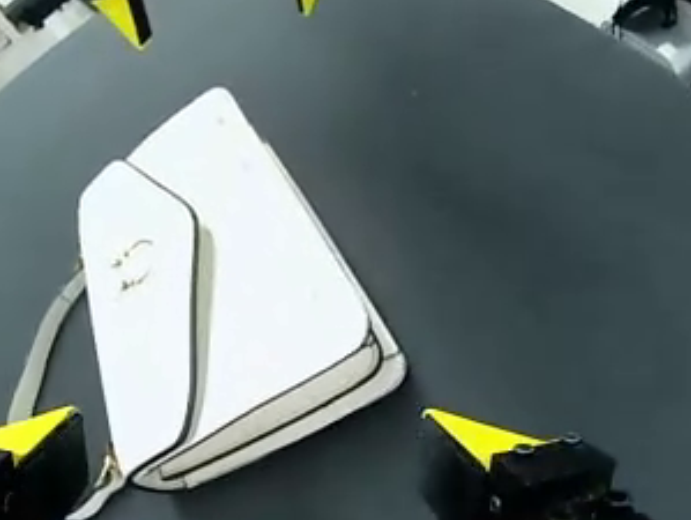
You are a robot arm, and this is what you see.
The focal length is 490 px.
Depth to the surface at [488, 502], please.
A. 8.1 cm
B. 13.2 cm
A
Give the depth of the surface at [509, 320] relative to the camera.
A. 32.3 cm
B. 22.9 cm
B
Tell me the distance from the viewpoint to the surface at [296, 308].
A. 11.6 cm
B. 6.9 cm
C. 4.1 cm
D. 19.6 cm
D
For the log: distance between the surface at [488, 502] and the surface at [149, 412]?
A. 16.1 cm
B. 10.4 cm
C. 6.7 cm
A
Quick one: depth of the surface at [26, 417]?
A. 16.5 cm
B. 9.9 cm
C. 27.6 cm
C
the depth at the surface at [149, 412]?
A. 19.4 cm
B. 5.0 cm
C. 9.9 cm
A
